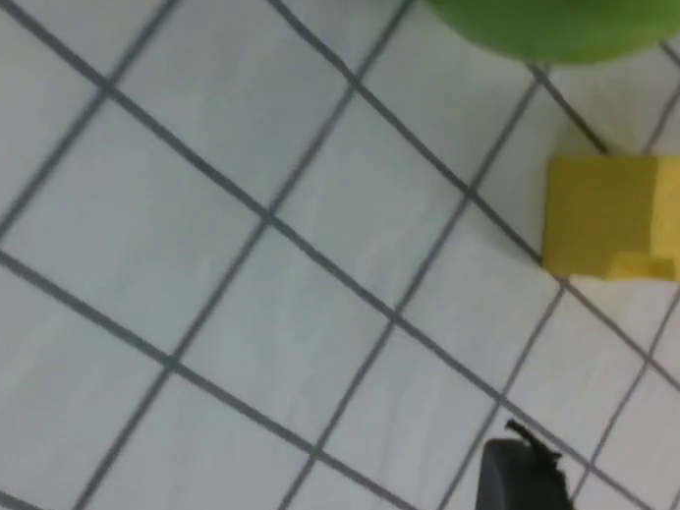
**the depth at the point at (x=237, y=44)? Use metres. Roughly is fine.**
0.20 m.

**Please estimate how far the point at (x=325, y=136) lies from the point at (x=24, y=137). Use metres. Roughly is fine.**
0.07 m.

**How much distance separates the camera from the point at (x=571, y=63)? Use metres. Roughly is fine.**
0.20 m.

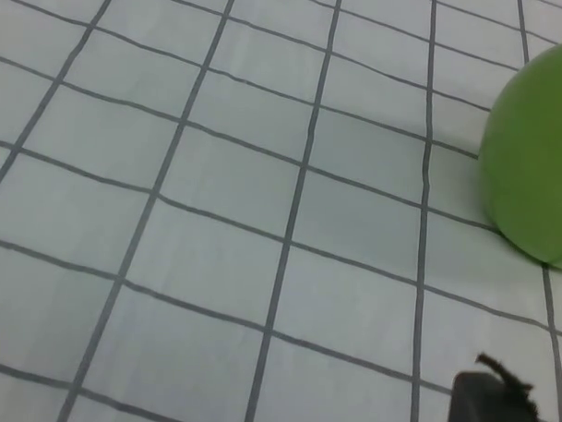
**the depth at the point at (x=436, y=95)? Use metres. Roughly is fine.**
0.37 m.

**Please estimate how far the point at (x=436, y=95) lies from the point at (x=219, y=198). Use metres. Roughly is fine.**
0.13 m.

**How much distance separates the camera from the point at (x=388, y=113)? Use metres. Roughly is fine.**
0.35 m.

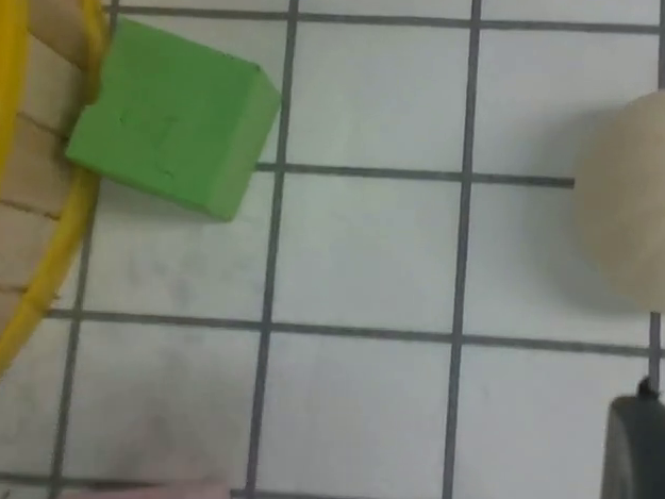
**the depth at the point at (x=87, y=223)? Use metres. Roughly is fine.**
0.25 m.

**Please estimate how far the point at (x=4, y=370) lies from the point at (x=443, y=20). Use metres. Roughly is fine.**
0.14 m.

**How much distance separates the camera from the point at (x=443, y=20)? Use metres. Roughly is fine.**
0.25 m.

